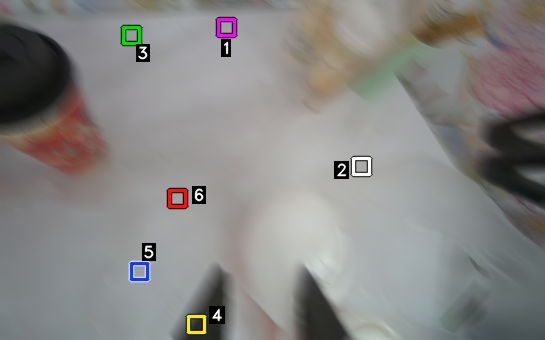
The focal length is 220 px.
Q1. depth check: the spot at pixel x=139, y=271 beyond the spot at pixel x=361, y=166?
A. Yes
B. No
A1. B. No

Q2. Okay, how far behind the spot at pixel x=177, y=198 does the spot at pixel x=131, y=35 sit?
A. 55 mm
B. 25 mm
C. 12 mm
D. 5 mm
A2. A. 55 mm

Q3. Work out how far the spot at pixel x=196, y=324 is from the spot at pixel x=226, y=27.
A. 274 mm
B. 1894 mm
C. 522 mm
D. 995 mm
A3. C. 522 mm

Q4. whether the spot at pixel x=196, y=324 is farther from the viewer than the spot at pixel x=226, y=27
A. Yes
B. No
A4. B. No

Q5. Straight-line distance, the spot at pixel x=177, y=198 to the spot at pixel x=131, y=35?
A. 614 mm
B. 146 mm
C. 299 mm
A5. C. 299 mm

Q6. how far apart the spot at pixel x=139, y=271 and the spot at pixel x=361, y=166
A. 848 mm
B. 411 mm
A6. B. 411 mm

